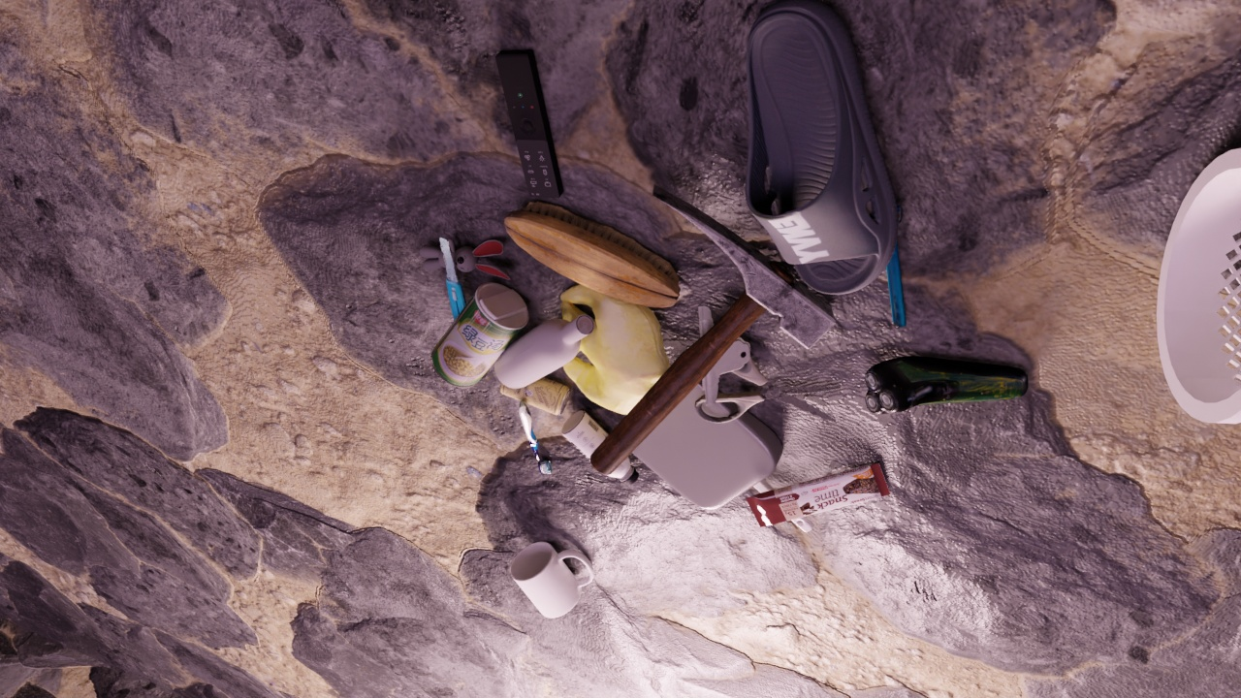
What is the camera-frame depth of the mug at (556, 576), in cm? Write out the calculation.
Opposite edges: (520, 550), (576, 605)
Actual size across the view ≈ 11.9 cm
Apparent size = sqrt((576 - 520)^2 + (605 - 550)^2) = 78 px
Focal length ≈ 890 px
Depth = focal length * actual size / apparent size = 890 * 11.9 / 78 = 135.8 cm
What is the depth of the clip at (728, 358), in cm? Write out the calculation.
Opposite edges: (710, 308), (713, 404)
Actual size across the view ≈ 10.2 cm
Apparent size = sqrt((713 - 710)^2 + (404 - 308)^2) = 96 px
Depth = focal length * actual size / apparent size = 890 * 10.2 / 96 = 94.6 cm
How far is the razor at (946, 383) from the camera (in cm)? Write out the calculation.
Opposite edges: (866, 391), (1027, 374)
Actual size across the view ≈ 15.7 cm
Apparent size = sqrt((1027 - 866)^2 + (391 - 374)^2) = 162 px
Depth = focal length * actual size / apparent size = 890 * 15.7 / 162 = 86.3 cm
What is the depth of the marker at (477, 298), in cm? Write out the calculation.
Opposite edges: (480, 287), (485, 373)
Actual size across the view ≈ 10.5 cm
Apparent size = sqrt((485 - 480)^2 + (373 - 287)^2) = 86 px
Depth = focal length * actual size / apparent size = 890 * 10.5 / 86 = 108.7 cm
